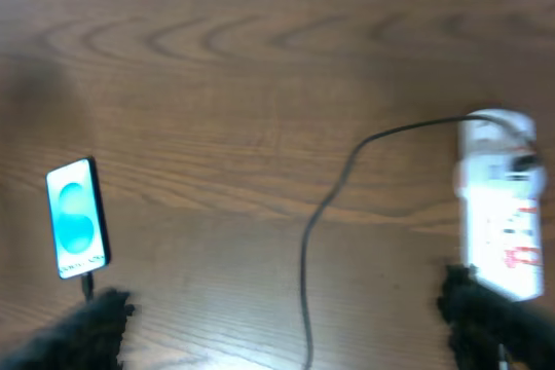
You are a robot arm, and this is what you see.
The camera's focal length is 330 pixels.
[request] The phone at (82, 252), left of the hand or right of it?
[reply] Left
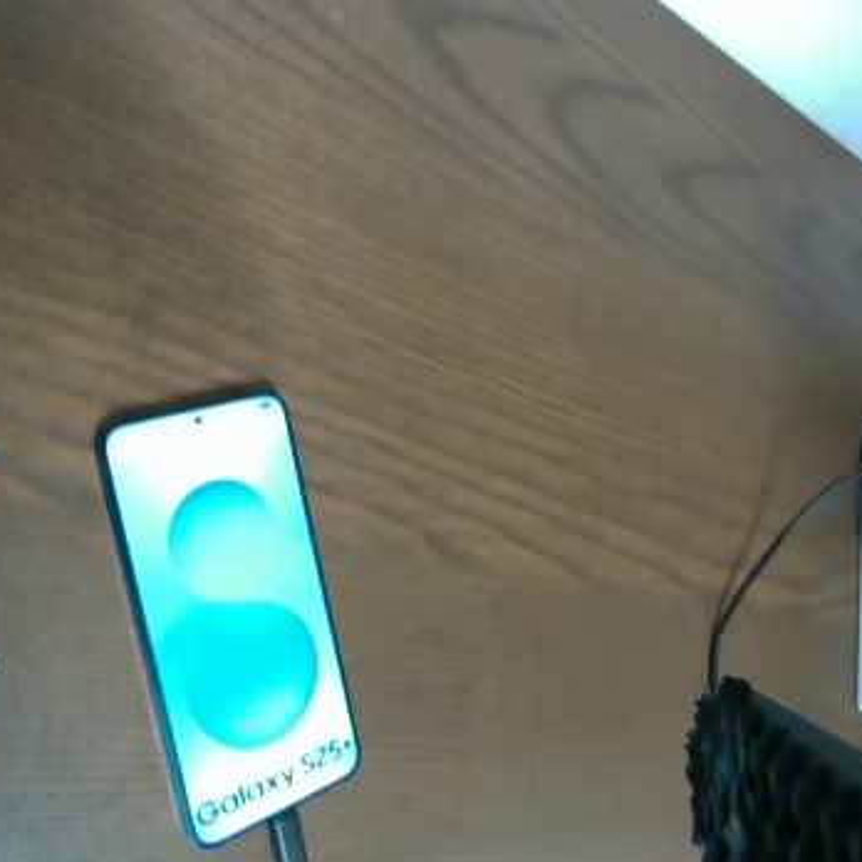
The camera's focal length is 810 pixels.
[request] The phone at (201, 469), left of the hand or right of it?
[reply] Left
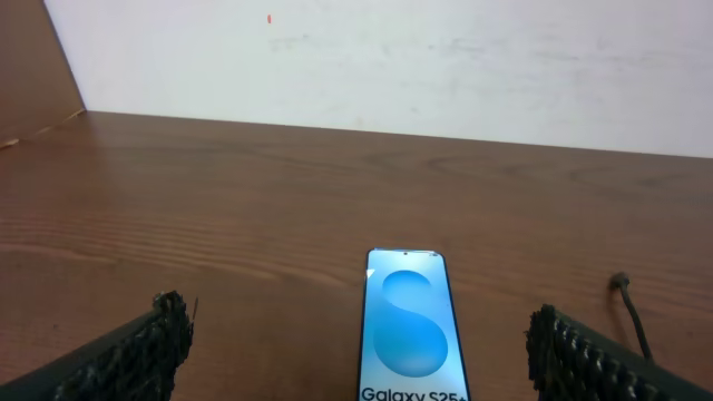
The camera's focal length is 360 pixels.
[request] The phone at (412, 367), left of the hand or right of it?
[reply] Right
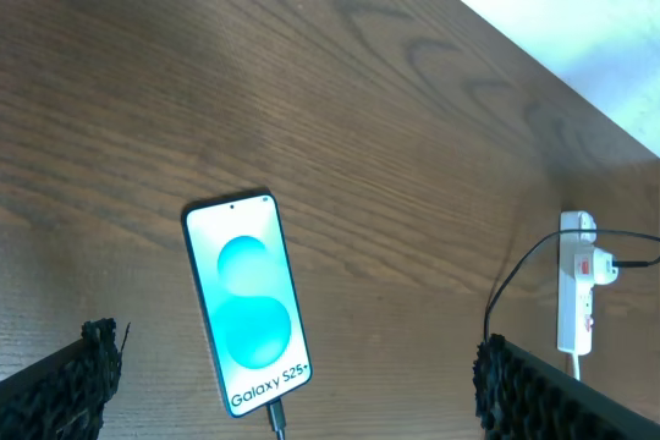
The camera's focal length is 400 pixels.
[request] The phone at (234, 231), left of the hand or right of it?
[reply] Left
